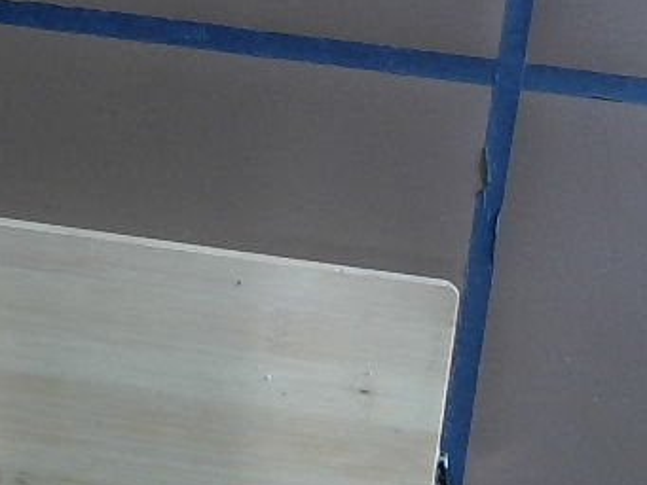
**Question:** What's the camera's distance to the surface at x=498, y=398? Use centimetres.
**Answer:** 33.9 cm

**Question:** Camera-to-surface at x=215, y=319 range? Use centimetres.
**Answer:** 32.4 cm

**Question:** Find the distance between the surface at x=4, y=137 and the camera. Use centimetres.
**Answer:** 32.9 cm

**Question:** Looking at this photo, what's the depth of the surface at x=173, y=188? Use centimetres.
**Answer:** 33.1 cm

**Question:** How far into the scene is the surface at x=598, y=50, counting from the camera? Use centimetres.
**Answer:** 32.7 cm

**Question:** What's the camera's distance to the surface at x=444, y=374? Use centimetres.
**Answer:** 32.6 cm

